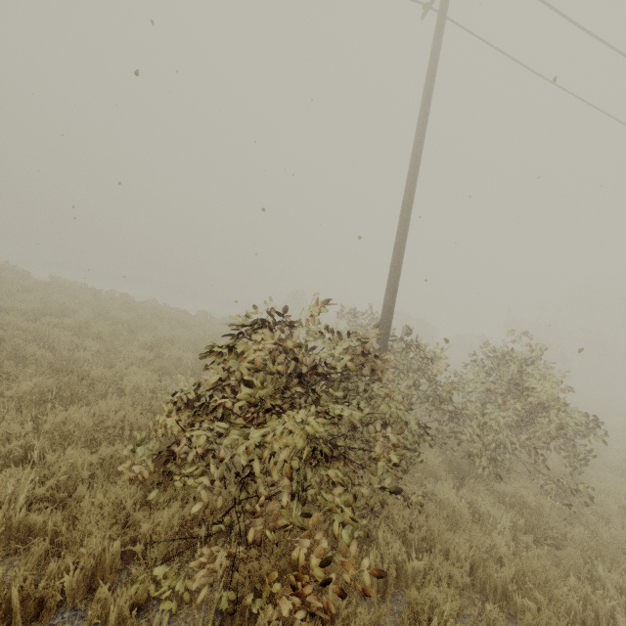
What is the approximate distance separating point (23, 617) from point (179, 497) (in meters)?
1.39

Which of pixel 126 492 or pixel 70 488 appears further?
pixel 70 488

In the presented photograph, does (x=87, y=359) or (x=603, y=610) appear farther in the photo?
(x=87, y=359)

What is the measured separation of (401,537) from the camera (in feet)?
13.6

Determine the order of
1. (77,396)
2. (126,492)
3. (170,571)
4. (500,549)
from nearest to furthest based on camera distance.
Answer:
(170,571) < (126,492) < (500,549) < (77,396)

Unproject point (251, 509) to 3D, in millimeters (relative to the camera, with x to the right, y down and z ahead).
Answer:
(-576, 1847, 2947)

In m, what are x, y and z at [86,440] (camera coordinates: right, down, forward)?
(-3.17, 1.79, 4.38)

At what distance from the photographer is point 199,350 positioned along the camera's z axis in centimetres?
1006

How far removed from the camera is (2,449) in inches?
157

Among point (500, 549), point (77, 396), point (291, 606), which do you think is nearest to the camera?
point (291, 606)

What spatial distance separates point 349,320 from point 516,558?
797 centimetres

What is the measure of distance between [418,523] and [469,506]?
1.23 metres

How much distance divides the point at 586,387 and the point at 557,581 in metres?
32.7

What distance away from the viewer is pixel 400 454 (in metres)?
3.32

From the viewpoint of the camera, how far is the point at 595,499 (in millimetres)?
6105

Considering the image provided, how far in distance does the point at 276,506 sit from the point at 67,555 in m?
1.81

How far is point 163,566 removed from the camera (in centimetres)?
278

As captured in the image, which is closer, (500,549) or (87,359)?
(500,549)

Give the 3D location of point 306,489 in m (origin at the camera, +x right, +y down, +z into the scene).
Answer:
(-0.08, 2.11, 3.75)

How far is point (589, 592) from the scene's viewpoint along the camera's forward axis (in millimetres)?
3641

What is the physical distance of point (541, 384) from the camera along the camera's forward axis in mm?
6191

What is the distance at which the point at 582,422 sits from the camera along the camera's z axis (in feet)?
20.2

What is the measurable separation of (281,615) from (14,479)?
3.01 m
